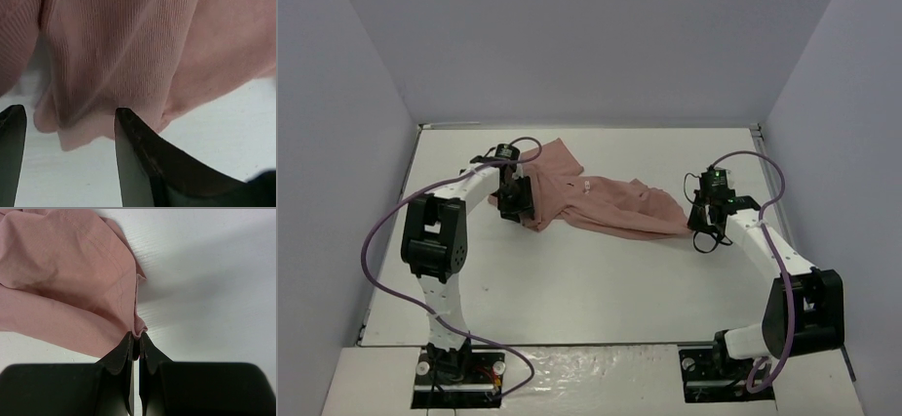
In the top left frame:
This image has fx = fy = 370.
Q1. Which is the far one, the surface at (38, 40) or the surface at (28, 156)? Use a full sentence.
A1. Given the surface at (38, 40) and the surface at (28, 156), the farther one from the lens is the surface at (28, 156).

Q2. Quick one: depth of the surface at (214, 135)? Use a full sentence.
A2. The scene depth at the surface at (214, 135) is 211 mm.

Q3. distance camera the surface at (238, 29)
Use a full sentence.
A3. The range from the camera to the surface at (238, 29) is 155 mm.

